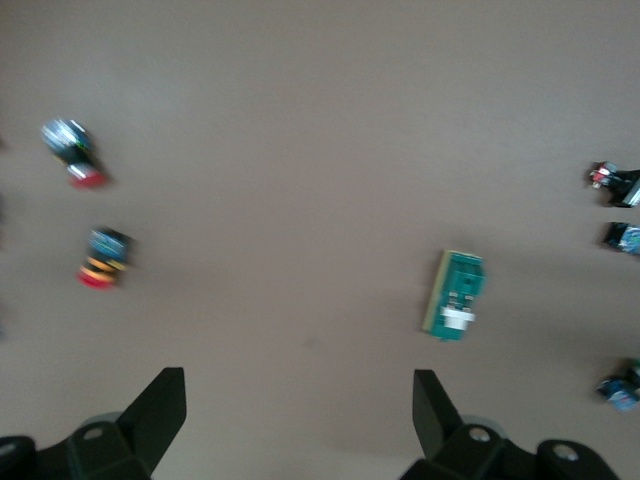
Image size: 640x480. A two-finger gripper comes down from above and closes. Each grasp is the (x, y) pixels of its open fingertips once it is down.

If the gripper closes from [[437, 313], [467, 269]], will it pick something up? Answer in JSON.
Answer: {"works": false, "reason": "too_narrow"}

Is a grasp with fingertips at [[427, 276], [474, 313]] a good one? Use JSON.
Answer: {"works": true}

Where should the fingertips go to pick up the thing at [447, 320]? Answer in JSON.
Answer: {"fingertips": [[424, 286], [477, 300]]}

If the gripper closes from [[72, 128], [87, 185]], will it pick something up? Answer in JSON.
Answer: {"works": false, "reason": "finger_hits_object"}

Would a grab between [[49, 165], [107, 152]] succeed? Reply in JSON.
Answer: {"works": true}

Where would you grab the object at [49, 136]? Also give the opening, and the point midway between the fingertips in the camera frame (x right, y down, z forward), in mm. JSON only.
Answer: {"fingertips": [[57, 161], [96, 148]], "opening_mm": 54, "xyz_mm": [-317, -115, 494]}

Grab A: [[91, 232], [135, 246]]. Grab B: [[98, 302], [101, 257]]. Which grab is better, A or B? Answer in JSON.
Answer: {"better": "A", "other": "finger_hits_object"}

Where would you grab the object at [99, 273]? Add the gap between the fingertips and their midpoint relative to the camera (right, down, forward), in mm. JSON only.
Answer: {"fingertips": [[89, 251], [128, 266]], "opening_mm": 55, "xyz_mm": [-290, 19, 521]}

